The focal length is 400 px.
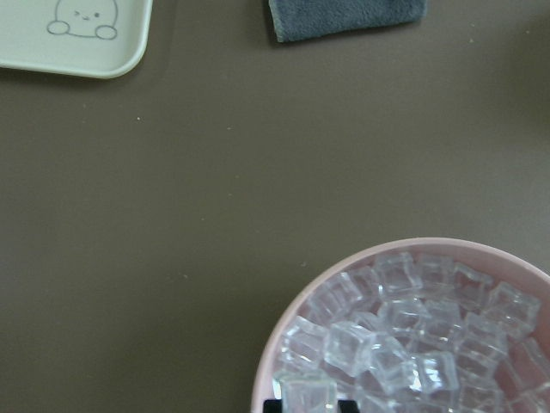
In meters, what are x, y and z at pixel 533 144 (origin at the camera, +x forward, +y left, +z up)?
(0.314, -0.204, 0.048)

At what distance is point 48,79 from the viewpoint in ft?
1.091

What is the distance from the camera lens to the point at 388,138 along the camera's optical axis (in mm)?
319

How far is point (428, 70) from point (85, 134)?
28.5cm

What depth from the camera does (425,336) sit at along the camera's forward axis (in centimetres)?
25.2

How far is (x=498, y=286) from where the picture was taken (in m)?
0.241

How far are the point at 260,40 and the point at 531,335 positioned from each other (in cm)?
29.0

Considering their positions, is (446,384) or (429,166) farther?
(429,166)

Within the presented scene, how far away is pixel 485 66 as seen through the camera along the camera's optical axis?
0.320m

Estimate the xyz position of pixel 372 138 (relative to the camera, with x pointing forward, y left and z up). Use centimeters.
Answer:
(32.0, -7.8, 5.3)

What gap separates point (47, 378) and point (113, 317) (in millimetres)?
72

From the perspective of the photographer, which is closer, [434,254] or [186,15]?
[434,254]

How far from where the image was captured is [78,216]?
324 mm

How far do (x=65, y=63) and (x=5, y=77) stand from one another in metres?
0.054

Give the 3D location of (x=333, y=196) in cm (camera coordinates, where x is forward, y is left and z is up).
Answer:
(31.8, -4.6, 0.7)

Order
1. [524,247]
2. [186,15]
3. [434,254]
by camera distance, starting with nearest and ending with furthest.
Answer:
[434,254] < [524,247] < [186,15]

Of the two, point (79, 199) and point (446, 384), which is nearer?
point (446, 384)

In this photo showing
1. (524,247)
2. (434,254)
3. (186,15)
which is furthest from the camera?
(186,15)

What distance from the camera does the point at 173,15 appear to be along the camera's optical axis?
1.091 ft

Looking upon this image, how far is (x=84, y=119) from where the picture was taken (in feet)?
1.080

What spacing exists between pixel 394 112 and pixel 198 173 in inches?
6.50

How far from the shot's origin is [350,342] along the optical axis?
0.792 feet

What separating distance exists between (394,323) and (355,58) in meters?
0.208
